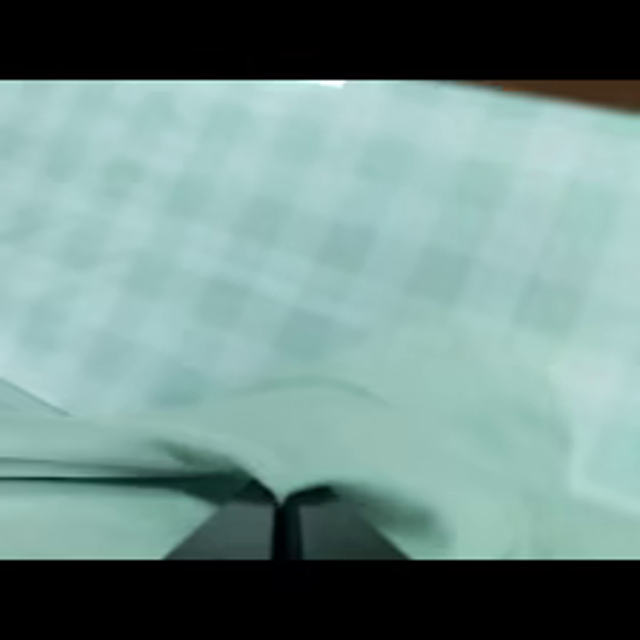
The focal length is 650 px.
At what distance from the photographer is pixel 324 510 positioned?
0.518 feet

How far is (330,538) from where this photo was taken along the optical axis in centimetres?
14.1

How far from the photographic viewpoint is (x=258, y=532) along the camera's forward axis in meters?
0.147

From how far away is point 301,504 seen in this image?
16.5 cm

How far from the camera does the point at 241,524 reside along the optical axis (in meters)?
0.149

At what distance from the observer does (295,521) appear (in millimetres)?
170
